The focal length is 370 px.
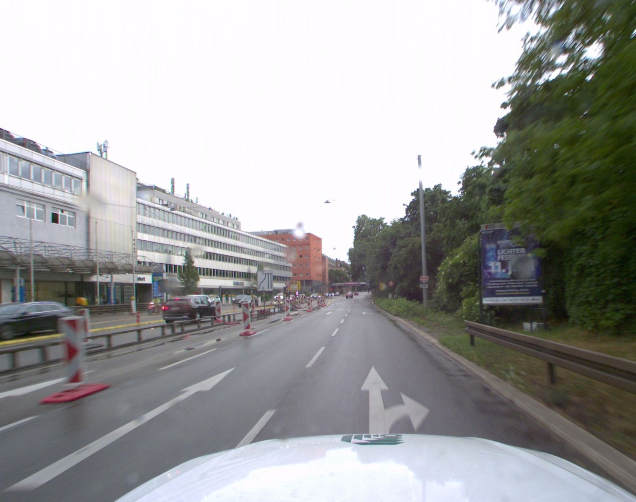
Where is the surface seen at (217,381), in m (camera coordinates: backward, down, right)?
(-6.66, 2.31, -1.73)

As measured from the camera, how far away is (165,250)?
2904 inches

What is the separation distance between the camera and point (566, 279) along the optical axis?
10.6 meters

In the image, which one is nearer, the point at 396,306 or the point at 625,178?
the point at 625,178

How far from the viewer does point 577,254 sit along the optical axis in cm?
989

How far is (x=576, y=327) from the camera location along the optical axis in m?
9.71

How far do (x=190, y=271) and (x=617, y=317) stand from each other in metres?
69.4

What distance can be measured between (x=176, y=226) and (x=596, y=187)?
81948mm

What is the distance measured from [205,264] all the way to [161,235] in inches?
393

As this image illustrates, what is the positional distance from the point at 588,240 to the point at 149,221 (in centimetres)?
7464

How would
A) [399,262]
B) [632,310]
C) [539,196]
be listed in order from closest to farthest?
1. [539,196]
2. [632,310]
3. [399,262]

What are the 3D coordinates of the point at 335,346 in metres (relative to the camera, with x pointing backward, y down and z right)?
(-10.77, 2.80, 0.58)

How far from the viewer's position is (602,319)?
874 cm

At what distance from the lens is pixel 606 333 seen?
8638 millimetres

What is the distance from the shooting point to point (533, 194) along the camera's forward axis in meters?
6.50

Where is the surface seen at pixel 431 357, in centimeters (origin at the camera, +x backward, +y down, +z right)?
(-832, 250, 272)

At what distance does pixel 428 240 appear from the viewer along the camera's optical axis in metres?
29.6

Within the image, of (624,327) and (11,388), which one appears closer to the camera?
(11,388)

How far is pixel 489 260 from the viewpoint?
11527mm

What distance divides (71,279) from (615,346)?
52.5m

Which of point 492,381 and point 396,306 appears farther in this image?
point 396,306

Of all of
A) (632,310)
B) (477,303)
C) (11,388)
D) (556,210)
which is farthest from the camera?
(477,303)

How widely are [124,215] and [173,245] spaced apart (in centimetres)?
1810
